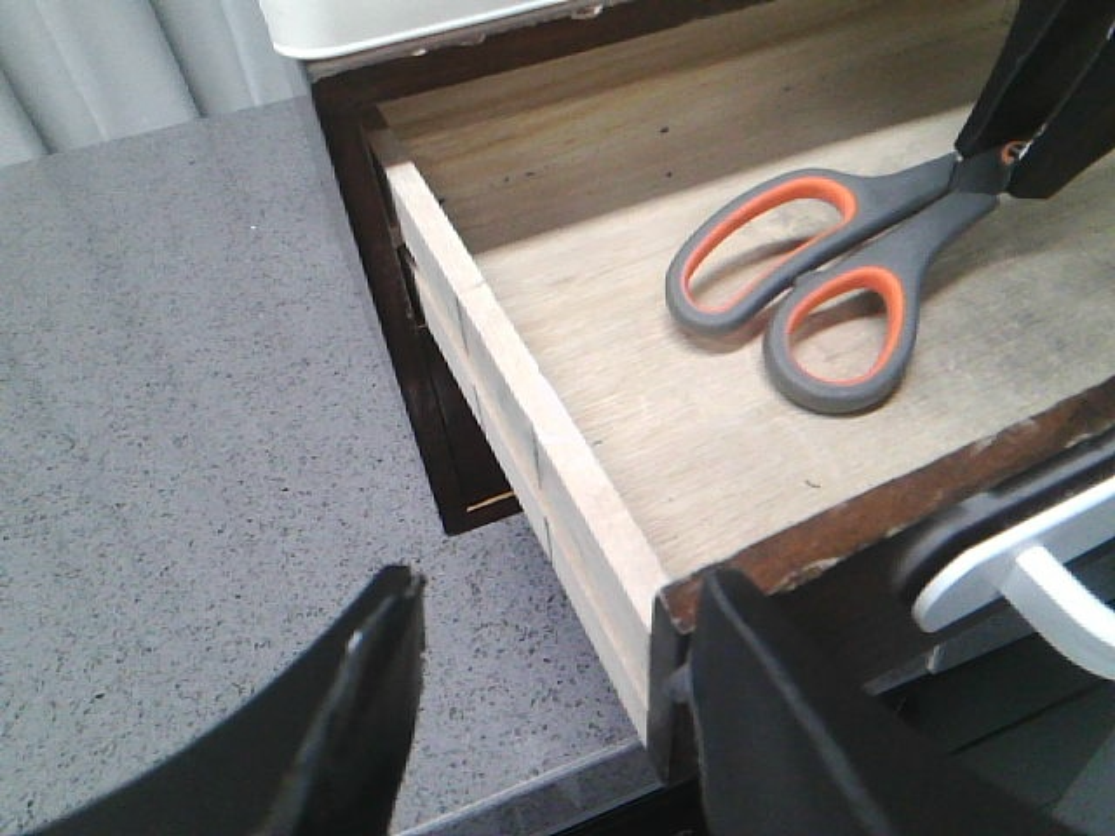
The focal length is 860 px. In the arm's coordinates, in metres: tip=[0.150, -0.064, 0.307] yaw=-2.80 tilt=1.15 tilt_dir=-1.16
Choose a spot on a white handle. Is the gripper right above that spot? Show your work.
White handle: pixel (1020, 566)
Spot straight below the gripper: below the picture
Error right in the picture ≈ 0.085 m
Error up in the picture ≈ 0.036 m
Picture right, in the arm's axes = (cos(yaw), sin(yaw)) = (cos(-2.80), sin(-2.80)) = (-0.942, -0.335)
Picture up, in the arm's axes = (-sin(yaw), cos(yaw)) = (0.335, -0.942)
Move = error right × picture right + error up × picture up = 0.085 × (-0.942, -0.335) + 0.036 × (0.335, -0.942) = (-0.068, -0.062) m
New position = tip + move = (0.150, -0.064) + (-0.068, -0.062) = (0.082, -0.126) m
Length of the move = √((-0.068)² + (-0.062)²) = 0.092 m
Lined up (within 0.02 m)? 0.092 ≥ 0.02, so no
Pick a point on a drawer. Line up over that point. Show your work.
Drawer: pixel (610, 331)
Spot straight below the gripper: below the picture
Error right in the picture ≈ 0.007 m
Error up in the picture ≈ 0.155 m
Picture right, in the arm's axes = (cos(yaw), sin(yaw)) = (cos(-2.80), sin(-2.80)) = (-0.942, -0.335)
Picture up, in the arm's axes = (-sin(yaw), cos(yaw)) = (0.335, -0.942)
Move = error right × picture right + error up × picture up = 0.007 × (-0.942, -0.335) + 0.155 × (0.335, -0.942) = (0.045, -0.148) m
New position = tip + move = (0.150, -0.064) + (0.045, -0.148) = (0.195, -0.212) m
Length of the move = √(0.045² + (-0.148)²) = 0.155 m
Lined up to begin with (within 0.02 m)? 0.155 ≥ 0.02, so no
